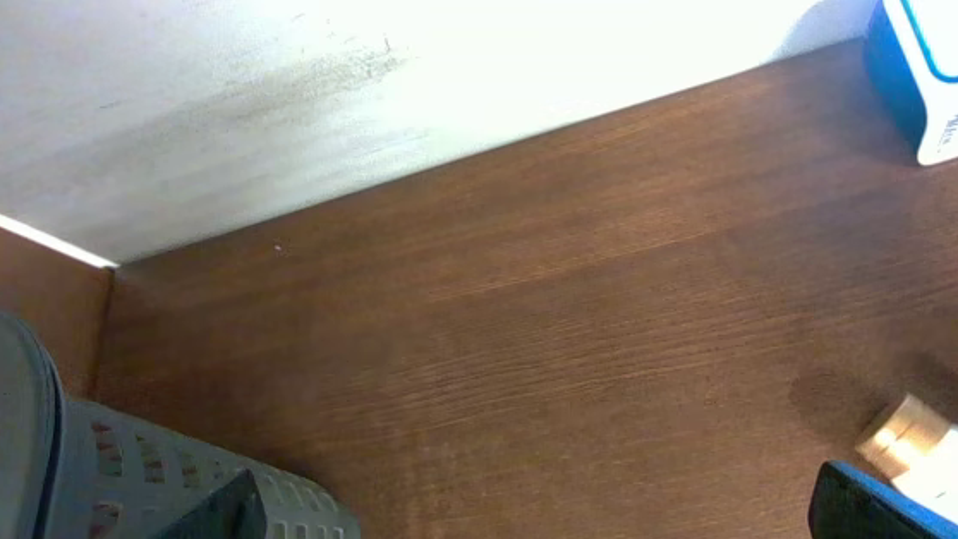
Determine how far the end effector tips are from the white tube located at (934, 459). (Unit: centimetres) Roughly 33.2 cm.
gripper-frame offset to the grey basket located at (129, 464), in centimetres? The fingertips will meet the grey basket located at (129, 464) after a gripper-frame move of 17.2 cm to the left, 9.1 cm down and 10.6 cm forward.
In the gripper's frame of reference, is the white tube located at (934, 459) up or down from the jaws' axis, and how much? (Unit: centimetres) The up/down move of the end effector in its own frame that lines it up with the white tube located at (934, 459) is 15.5 cm down.
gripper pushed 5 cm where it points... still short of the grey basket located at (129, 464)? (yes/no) Yes
